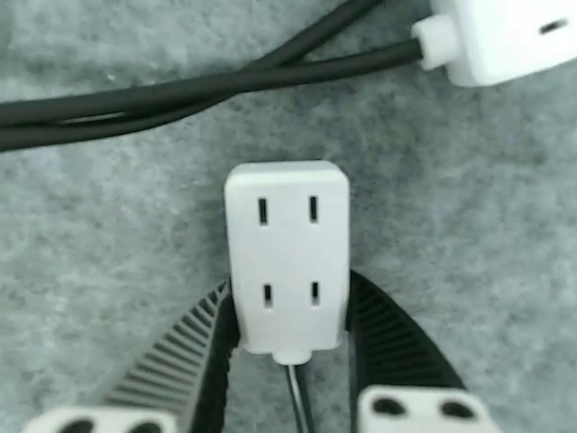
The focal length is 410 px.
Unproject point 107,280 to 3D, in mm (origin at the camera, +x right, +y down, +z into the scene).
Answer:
(-48, 19, 116)

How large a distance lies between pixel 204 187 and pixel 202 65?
0.098 feet

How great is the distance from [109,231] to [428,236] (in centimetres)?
8.8

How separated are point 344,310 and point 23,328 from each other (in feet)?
0.306

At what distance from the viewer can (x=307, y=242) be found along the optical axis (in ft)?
0.322

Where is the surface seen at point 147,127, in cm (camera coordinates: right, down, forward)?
(-3.0, -1.9, 9.3)

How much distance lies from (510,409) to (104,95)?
0.517ft

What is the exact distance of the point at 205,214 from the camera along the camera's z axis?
0.361ft

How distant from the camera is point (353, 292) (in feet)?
0.356

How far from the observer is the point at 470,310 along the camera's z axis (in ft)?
0.413

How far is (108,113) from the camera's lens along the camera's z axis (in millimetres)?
88

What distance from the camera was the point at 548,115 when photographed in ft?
0.339

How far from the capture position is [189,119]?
10.0 cm

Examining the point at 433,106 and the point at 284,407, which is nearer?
the point at 433,106

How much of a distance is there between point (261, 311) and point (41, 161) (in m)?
0.067

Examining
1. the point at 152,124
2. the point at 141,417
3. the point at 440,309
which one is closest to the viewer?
the point at 141,417

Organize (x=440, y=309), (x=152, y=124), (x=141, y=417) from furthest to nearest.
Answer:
(x=440, y=309)
(x=152, y=124)
(x=141, y=417)

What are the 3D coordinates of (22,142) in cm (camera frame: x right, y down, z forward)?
(-5.3, -1.5, 8.6)

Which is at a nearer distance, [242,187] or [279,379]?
[242,187]

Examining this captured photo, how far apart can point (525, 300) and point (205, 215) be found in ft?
0.323

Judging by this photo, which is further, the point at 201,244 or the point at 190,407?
the point at 201,244

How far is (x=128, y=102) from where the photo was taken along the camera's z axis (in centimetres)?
8.7

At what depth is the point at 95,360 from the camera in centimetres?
12.5
